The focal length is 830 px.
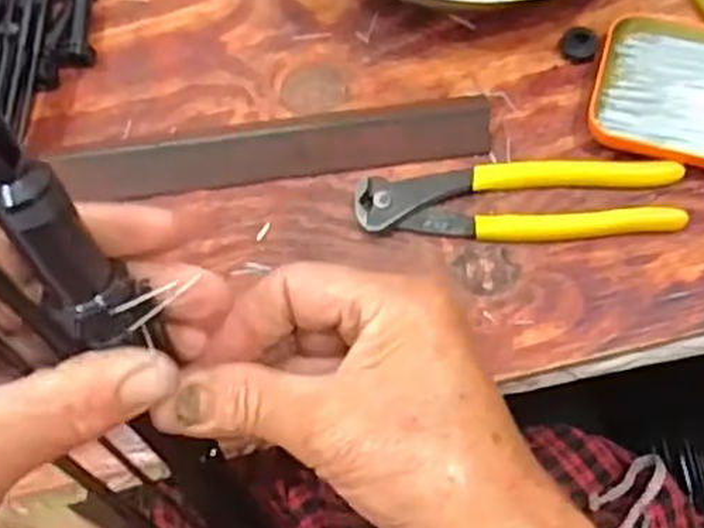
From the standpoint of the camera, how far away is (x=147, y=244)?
0.795 ft

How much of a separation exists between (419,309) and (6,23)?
322 mm

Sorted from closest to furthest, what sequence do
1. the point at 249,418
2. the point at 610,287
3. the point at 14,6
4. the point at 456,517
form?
the point at 456,517, the point at 249,418, the point at 610,287, the point at 14,6

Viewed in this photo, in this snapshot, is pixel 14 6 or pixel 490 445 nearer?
pixel 490 445

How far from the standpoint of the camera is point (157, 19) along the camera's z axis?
500 millimetres

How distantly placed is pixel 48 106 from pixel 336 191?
0.167m

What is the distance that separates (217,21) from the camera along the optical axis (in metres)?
0.494

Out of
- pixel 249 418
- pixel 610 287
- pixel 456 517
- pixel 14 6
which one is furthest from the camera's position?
pixel 14 6

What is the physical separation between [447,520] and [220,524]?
0.415 ft

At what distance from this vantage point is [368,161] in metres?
0.452

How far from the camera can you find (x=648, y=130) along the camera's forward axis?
432mm

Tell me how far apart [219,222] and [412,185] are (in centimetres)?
10.4

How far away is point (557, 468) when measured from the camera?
0.563 metres

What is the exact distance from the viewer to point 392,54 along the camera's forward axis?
0.472 metres

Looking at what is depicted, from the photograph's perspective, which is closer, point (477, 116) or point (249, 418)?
point (249, 418)

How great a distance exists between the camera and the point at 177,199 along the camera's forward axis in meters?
0.454

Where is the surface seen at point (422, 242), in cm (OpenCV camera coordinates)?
(3.7, -1.1, 43.2)

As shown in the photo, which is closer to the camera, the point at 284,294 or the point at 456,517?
the point at 456,517

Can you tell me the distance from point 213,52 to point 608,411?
71.3 cm

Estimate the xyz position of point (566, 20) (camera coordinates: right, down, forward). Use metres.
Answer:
(0.121, -0.135, 0.467)

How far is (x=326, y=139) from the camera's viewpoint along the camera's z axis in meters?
0.451

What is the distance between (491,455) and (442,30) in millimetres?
300

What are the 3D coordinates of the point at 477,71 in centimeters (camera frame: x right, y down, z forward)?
(7.0, -10.5, 46.4)
